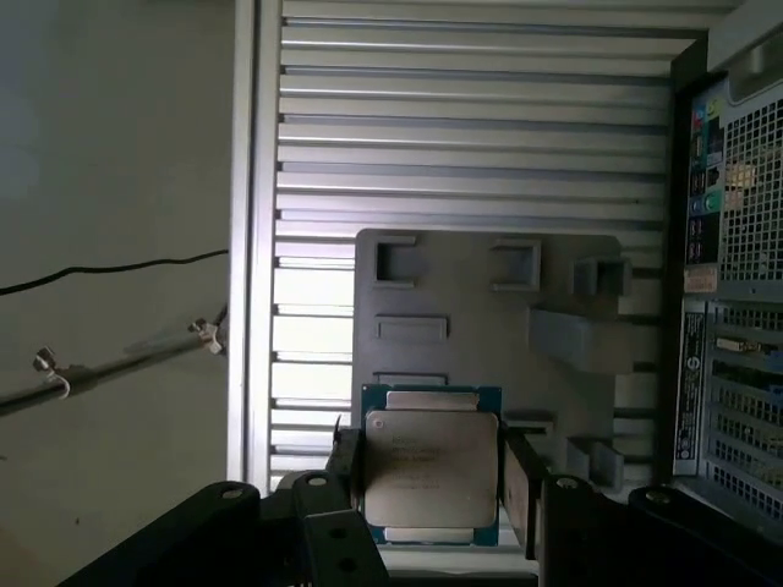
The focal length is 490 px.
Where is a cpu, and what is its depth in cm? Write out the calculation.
Pixel: (431, 470)
Opposite edges: (429, 543), (432, 386)
Span in the image = sqrt((432 - 429)^2 + (543 - 386)^2) = 157 px
True span ≈ 5.0 cm
Depth = focal length * true span / span in the image = 490 * 5.0 / 157 = 15.6 cm
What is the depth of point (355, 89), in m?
0.399
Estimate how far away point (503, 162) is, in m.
0.400
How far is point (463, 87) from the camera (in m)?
0.398
